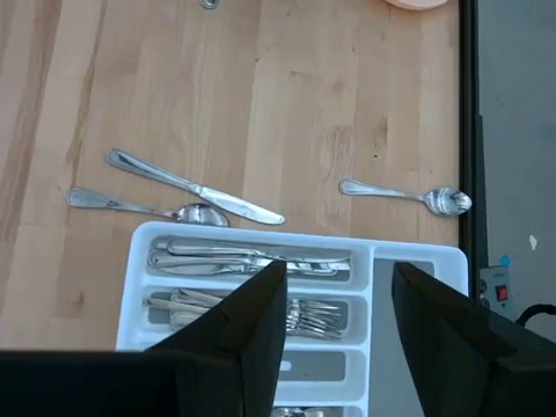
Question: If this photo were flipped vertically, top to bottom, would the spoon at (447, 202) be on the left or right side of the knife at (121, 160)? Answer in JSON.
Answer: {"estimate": "right"}

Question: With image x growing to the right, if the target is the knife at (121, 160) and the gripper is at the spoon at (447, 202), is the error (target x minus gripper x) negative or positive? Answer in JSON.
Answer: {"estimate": "negative"}

